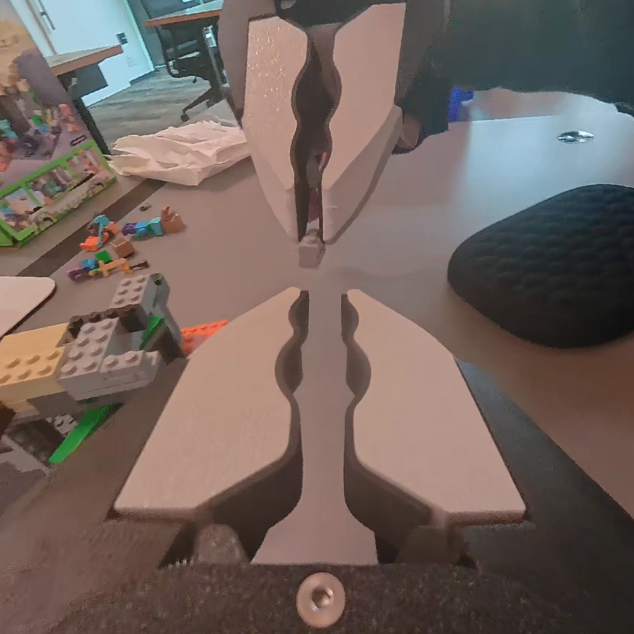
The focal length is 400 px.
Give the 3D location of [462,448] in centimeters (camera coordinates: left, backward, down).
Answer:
(-2.7, -7.3, 2.4)

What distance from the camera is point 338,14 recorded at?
172mm

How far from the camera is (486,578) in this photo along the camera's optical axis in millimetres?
50

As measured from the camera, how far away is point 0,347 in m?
0.192

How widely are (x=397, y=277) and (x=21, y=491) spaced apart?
0.874 ft

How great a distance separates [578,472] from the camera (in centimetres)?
6.8

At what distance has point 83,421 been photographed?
165mm

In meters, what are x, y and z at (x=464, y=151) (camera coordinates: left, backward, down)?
(-0.175, -0.474, -0.195)

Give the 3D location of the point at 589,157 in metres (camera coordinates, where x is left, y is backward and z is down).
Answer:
(-0.279, -0.405, -0.162)

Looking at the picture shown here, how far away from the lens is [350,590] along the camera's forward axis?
49 mm

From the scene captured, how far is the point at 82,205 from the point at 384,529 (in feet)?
2.028

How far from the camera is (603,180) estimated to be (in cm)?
36.7

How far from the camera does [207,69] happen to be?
3.135 m

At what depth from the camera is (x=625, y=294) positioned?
234mm

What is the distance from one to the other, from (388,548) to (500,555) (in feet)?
0.446

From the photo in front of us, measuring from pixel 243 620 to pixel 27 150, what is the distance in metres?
0.609
